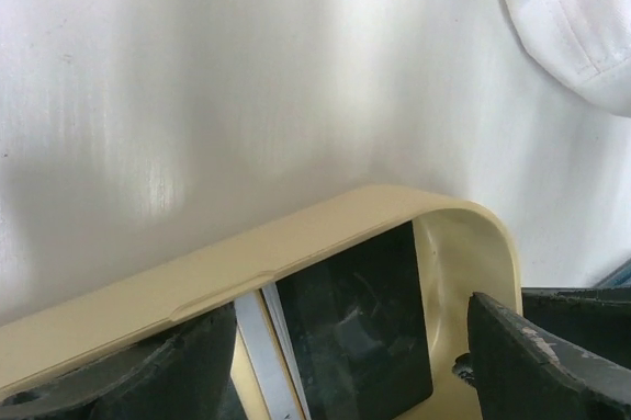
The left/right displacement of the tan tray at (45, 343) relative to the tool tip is 7.0 cm to the left.
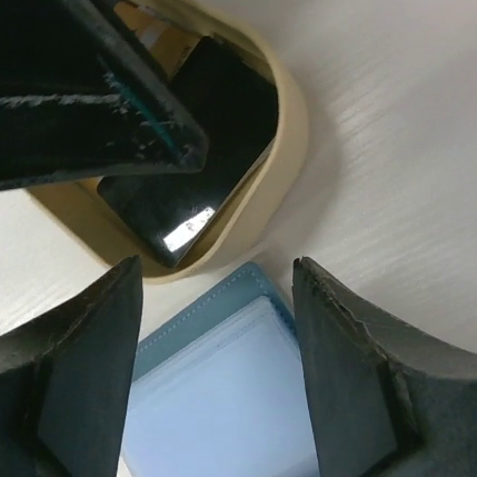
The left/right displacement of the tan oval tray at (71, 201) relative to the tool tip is 6.2 cm to the left.
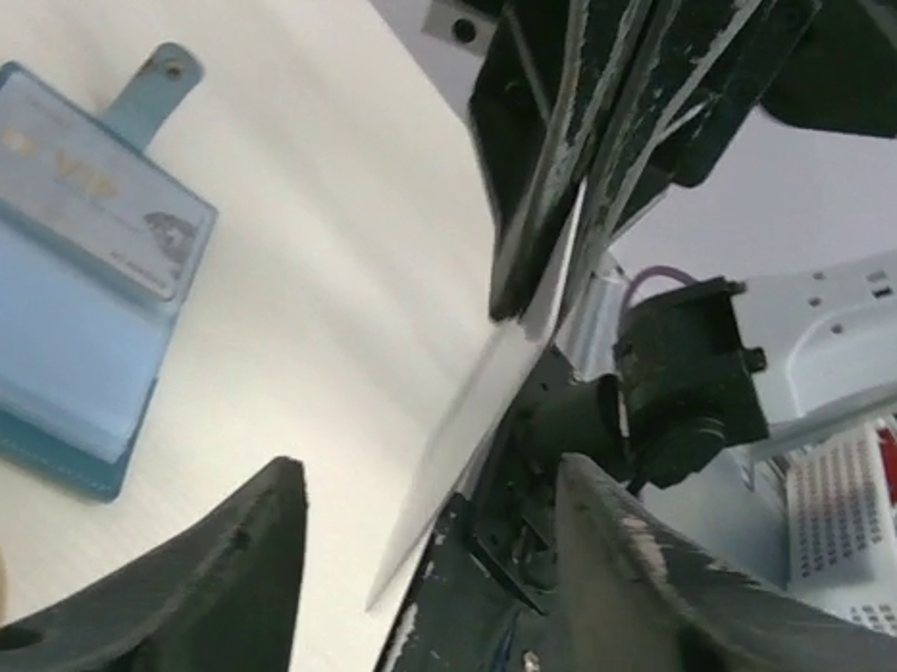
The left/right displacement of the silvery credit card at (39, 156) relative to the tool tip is 14.8 cm to the left.
